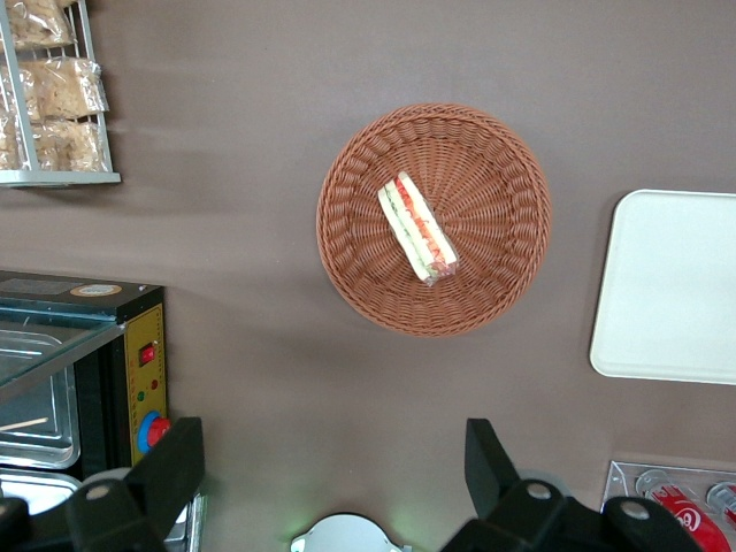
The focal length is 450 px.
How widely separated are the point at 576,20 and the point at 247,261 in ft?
1.75

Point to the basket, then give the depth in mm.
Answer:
[496,197], 590 mm

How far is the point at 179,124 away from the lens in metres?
0.61

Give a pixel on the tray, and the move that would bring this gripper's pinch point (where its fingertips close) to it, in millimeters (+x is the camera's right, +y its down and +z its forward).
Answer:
[680,288], offset (439, -44, 449)

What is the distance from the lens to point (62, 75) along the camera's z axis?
565 mm

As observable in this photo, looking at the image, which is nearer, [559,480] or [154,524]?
[154,524]

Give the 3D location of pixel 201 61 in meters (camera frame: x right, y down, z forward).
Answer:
(-0.224, -0.292, 0.588)

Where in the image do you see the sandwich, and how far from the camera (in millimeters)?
(416,228), 524 millimeters

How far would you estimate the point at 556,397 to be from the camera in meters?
0.66

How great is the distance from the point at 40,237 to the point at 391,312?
0.53 meters

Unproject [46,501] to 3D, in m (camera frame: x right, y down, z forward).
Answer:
(-0.449, 0.304, 0.615)

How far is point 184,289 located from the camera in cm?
66.2

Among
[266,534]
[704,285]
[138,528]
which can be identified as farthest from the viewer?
[266,534]

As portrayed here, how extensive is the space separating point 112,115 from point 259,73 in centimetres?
21.6

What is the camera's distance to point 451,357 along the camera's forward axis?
0.66 m

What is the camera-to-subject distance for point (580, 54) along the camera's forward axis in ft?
1.82

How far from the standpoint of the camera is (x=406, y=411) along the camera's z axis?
68.5 cm

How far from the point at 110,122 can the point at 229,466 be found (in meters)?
0.55

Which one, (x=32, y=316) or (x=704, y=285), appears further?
(x=704, y=285)

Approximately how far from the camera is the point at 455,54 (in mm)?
566
